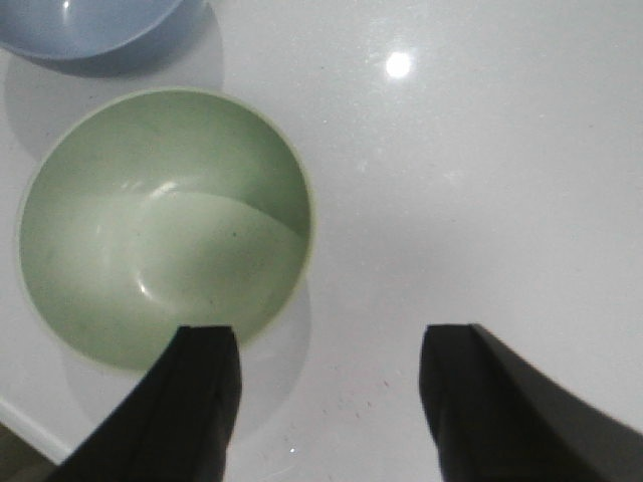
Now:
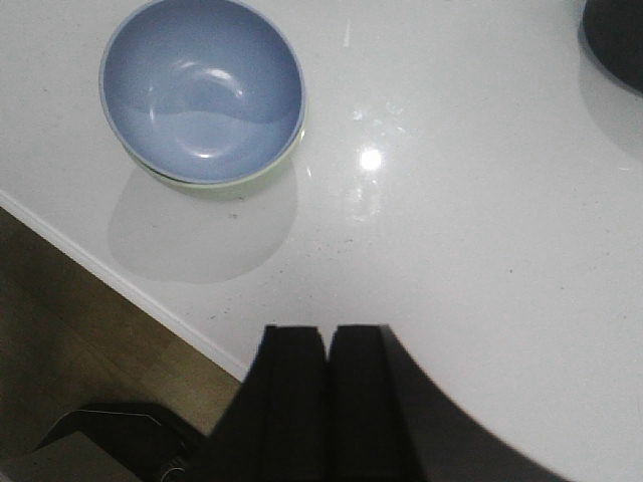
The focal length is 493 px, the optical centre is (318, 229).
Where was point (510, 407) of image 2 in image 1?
out of view
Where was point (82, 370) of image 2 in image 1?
hidden
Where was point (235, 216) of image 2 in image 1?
hidden
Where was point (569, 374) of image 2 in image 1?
out of view
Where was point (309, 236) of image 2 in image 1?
[327, 382]
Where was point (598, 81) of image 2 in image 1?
out of view
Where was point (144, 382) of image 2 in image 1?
hidden
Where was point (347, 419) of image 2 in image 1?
on the gripper
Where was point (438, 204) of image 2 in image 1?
[515, 318]
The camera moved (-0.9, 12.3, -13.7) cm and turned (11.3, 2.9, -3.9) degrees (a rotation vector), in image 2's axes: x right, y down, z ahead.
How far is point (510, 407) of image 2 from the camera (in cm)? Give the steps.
Match in image 1: out of view, so can't triangulate
Depth ~ 32.6 cm
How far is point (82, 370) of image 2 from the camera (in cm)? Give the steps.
Match in image 1: hidden, so can't triangulate
Depth ~ 108.8 cm
